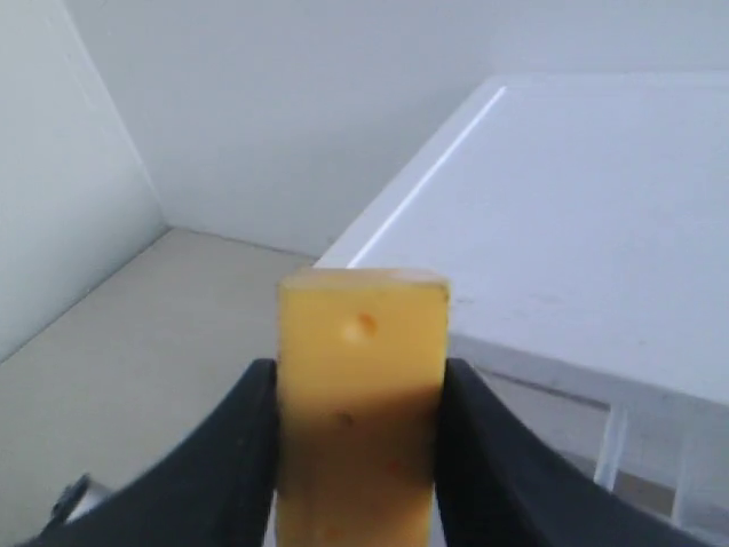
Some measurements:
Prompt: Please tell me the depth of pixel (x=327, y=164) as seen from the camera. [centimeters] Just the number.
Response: 59.3

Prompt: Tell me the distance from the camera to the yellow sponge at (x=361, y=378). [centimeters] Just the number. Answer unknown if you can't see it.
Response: 10.0

